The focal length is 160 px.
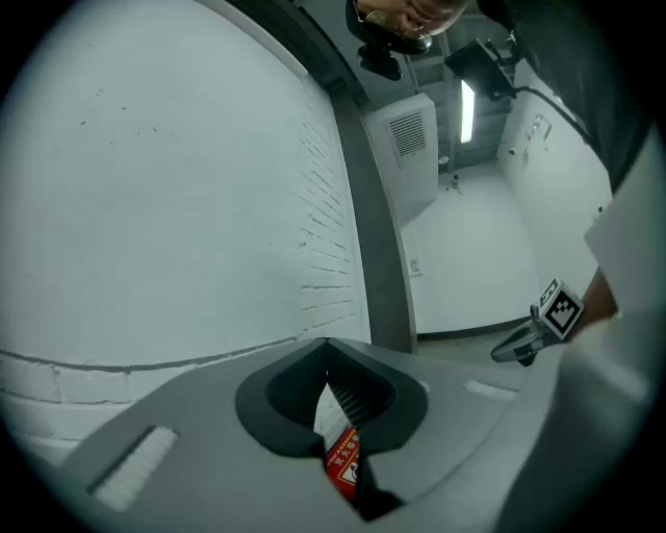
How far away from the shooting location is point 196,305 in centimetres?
19.6

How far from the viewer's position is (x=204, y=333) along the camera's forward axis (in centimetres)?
19.7

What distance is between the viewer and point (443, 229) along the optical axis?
2.80 metres

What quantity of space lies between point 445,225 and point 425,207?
576 millimetres

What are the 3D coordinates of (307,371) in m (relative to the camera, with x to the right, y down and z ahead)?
(-0.015, 0.062, 0.082)

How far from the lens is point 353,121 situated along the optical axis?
976 millimetres

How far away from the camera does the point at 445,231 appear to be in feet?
9.13

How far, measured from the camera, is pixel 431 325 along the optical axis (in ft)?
9.32

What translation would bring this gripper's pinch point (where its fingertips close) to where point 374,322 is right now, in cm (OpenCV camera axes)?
(21.7, 25.8, 70.6)

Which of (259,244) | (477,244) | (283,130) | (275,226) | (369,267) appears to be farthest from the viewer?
(477,244)

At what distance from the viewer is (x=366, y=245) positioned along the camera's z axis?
0.88 meters

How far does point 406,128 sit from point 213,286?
2.11m

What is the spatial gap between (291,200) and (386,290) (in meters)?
0.64

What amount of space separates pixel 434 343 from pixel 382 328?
306.2cm

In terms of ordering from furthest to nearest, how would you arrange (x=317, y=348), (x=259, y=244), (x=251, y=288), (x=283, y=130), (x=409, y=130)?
(x=409, y=130)
(x=283, y=130)
(x=259, y=244)
(x=251, y=288)
(x=317, y=348)

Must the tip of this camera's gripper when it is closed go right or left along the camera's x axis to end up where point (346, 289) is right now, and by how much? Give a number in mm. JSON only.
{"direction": "right", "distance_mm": 47}

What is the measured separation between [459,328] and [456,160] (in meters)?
3.51

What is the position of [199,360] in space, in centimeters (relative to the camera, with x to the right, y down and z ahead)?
(-20.4, 14.6, 17.5)

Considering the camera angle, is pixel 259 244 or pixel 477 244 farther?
pixel 477 244

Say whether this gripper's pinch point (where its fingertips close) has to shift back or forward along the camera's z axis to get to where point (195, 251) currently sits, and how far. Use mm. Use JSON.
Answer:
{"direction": "forward", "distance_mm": 99}

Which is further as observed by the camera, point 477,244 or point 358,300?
point 477,244

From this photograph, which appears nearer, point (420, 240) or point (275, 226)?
point (275, 226)

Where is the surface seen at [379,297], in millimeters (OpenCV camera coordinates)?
(250, 172, 818)

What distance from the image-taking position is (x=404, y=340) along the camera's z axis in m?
0.73

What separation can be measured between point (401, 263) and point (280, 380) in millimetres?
819

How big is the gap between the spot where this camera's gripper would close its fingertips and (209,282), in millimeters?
244

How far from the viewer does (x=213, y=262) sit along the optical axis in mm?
236
